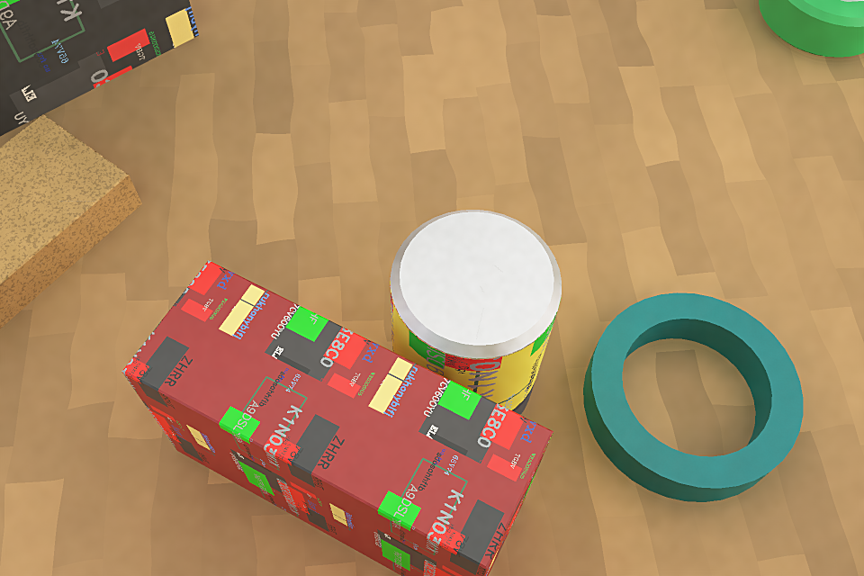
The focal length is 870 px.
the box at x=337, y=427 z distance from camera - 34.5cm
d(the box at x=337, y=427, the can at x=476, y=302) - 7.7cm
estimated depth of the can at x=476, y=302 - 36.3cm
